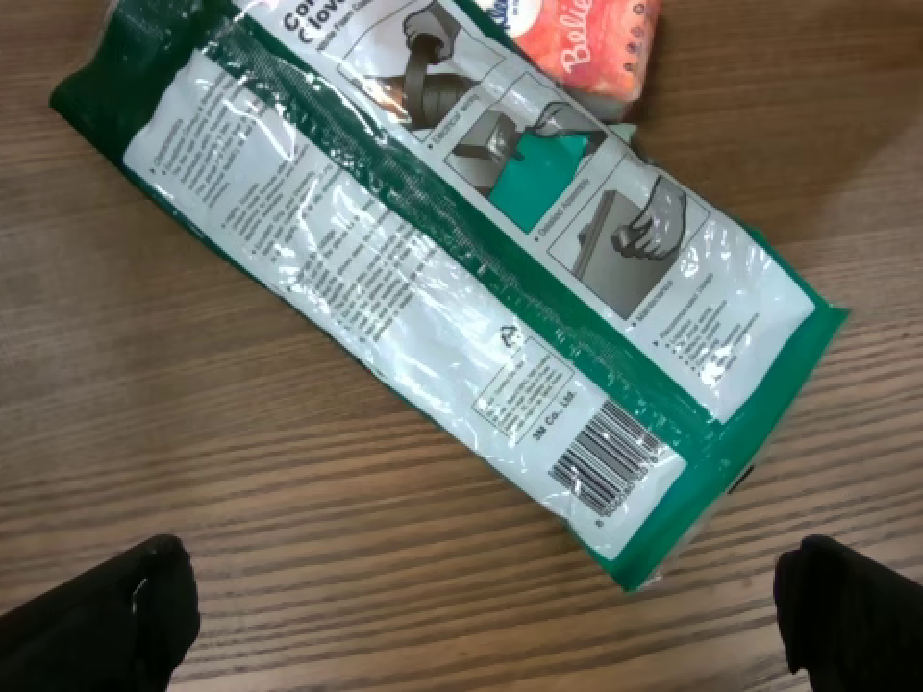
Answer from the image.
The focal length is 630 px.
the package at x=591, y=323 distance from viewpoint:
225mm.
width of the barcode:
35mm.
true distance the barcode at x=612, y=454 to the package at x=591, y=323:
49mm.
